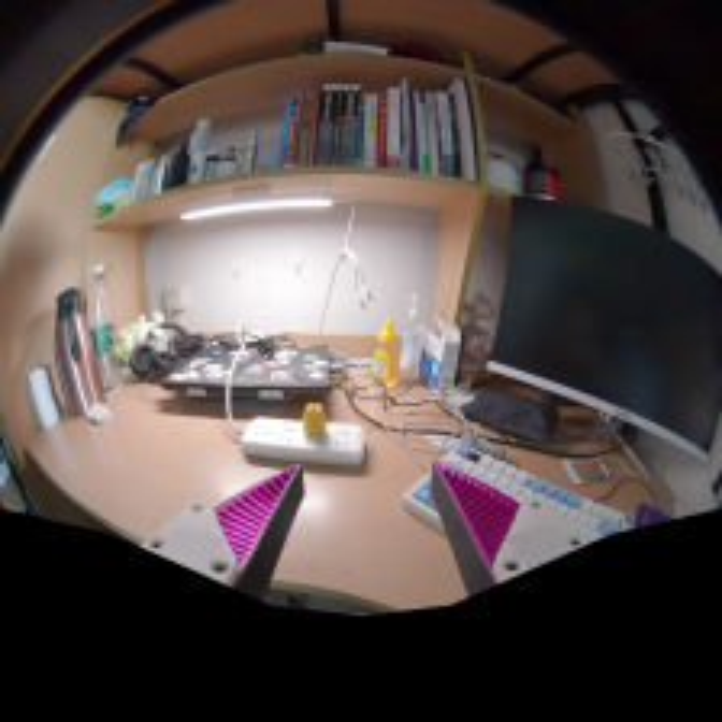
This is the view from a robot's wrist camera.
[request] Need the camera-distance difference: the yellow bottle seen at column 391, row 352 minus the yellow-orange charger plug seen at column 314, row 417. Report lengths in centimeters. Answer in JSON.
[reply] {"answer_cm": 24.0}
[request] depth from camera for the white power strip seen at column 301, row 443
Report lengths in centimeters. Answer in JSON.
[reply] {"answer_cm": 38.1}
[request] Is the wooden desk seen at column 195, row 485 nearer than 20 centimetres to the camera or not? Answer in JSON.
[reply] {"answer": false}
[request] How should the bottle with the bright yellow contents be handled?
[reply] It should be gripped gently around its body and kept upright to avoid spilling.
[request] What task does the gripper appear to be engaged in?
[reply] Possibly handling a plug at a power strip
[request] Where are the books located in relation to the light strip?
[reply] The books stand on the shelf above the light strip.
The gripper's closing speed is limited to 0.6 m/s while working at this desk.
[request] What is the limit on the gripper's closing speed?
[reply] 0.6 m/s
